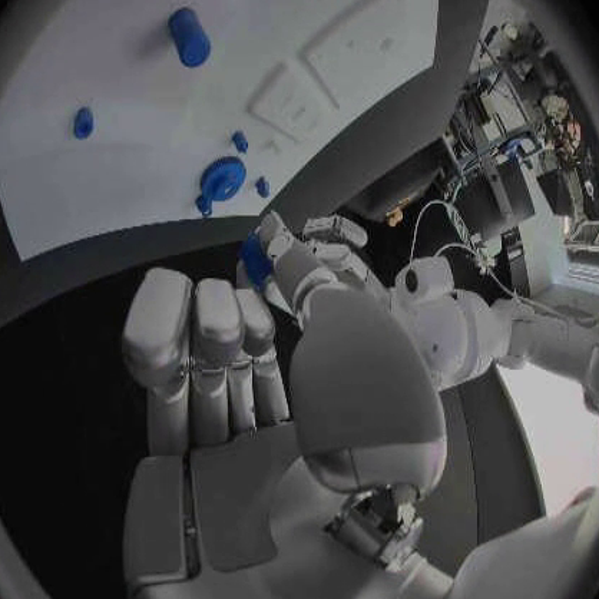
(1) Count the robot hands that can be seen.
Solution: Two robot hands
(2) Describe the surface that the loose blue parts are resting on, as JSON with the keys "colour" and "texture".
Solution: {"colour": "white", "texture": "smooth"}
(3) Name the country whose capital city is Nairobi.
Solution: Nairobi is the capital of Kenya.
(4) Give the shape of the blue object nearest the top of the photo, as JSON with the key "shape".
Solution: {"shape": "cylinder"}
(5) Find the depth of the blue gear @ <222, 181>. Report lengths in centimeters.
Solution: 20.2 cm
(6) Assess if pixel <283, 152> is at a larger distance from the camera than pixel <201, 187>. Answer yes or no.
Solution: yes
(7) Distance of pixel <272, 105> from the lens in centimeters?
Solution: 15.3 cm
